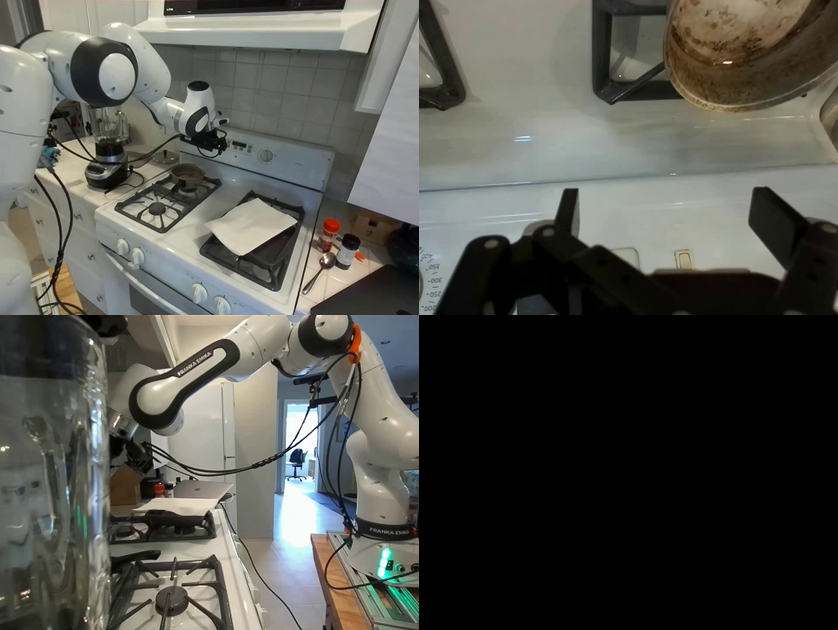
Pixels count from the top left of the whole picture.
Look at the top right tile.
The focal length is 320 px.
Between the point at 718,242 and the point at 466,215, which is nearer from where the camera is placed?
the point at 466,215

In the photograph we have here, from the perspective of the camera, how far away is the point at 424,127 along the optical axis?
36.3 centimetres

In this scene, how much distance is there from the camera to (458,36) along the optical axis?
11.54 inches

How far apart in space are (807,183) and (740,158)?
0.094 metres

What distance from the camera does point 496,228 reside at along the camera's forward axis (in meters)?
0.282

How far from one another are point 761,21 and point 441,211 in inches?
13.15

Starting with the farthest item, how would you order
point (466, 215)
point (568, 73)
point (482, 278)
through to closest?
point (568, 73) → point (466, 215) → point (482, 278)

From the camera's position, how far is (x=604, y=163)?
399 mm

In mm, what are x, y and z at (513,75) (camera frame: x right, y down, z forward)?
(-122, -87, 333)

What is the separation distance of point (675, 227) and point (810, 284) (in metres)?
0.227

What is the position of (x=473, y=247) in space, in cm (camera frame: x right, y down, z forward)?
(-5.1, 3.0, 10.2)

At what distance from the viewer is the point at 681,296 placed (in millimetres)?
81

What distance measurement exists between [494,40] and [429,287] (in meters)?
0.229

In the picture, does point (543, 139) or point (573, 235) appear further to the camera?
point (543, 139)

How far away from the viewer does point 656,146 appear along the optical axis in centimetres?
41.3

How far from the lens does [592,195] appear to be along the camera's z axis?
0.307 m

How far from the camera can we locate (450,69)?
0.312 m

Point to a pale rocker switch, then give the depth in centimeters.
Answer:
(684, 260), 29.8 centimeters
